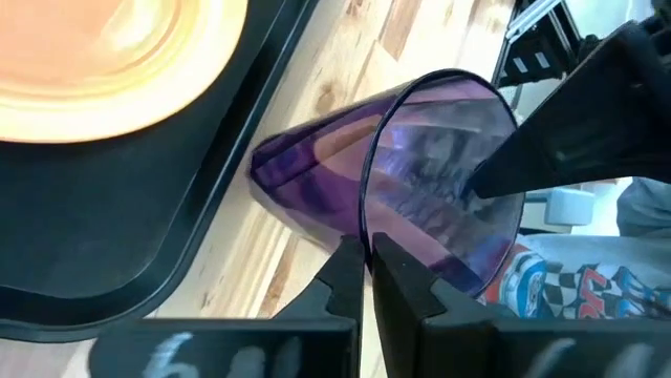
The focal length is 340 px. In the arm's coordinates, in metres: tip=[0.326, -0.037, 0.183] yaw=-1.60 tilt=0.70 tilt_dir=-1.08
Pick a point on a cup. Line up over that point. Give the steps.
Cup: at (420, 189)
Where the gripper would land: (211, 212)
Gap right in the image ≈ 0.052 m
Gap up in the image ≈ 0.019 m
Image right, in the arm's axes = (cos(yaw), sin(yaw)) = (cos(-1.60), sin(-1.60)) = (-0.029, -1.000)
Image up, in the arm's axes = (-sin(yaw), cos(yaw)) = (1.000, -0.029)
Move = gap right * image right + gap up * image up = 0.052 * (-0.029, -1.000) + 0.019 * (1.000, -0.029) = (0.017, -0.053) m
Target = tip + move = (0.326, -0.037) + (0.017, -0.053) = (0.343, -0.090) m
Distance to move = sqrt(0.017^2 + (-0.053)^2) = 0.056 m
Lined up to begin with (within 0.02 m)? 0.056 >= 0.02, so no
